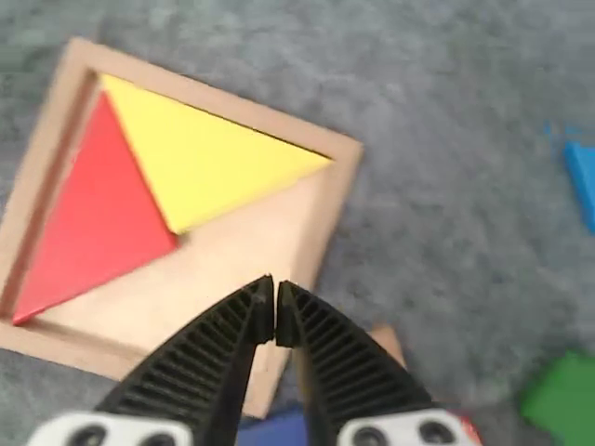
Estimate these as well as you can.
**Question:** What distance is the yellow triangle at (x=204, y=152) from the camera at, in millimeters?
**Answer:** 166 mm.

**Question:** What's the z-distance of the spot at pixel (x=398, y=221) from the camera, in millimeters?
**Answer:** 182 mm.

**Question:** What is the Euclidean distance between the yellow triangle at (x=204, y=152) and the green square at (x=561, y=400), in millimeters?
**Answer:** 182 mm.

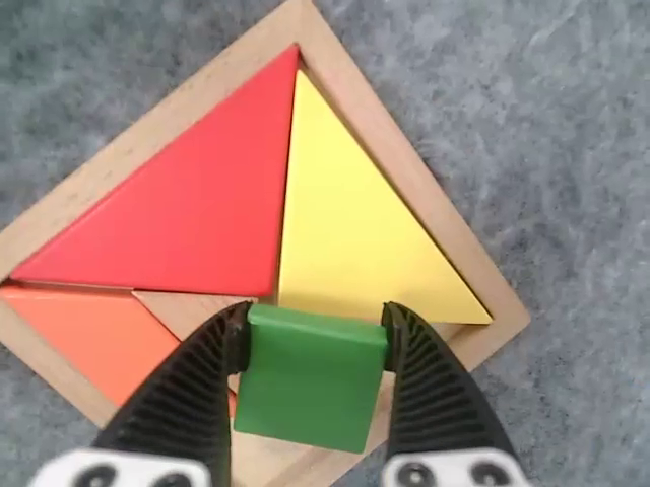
**Question:** What distance is the tray at (x=406, y=178) from the camera at, in millimeters?
**Answer:** 133 mm.

**Question:** What's the z-distance of the yellow triangle at (x=345, y=233) from the camera, in millimeters?
**Answer:** 132 mm.

**Question:** What is the Euclidean distance between the yellow triangle at (x=345, y=233) and the green square at (x=306, y=380), in millimeters?
**Answer:** 42 mm.

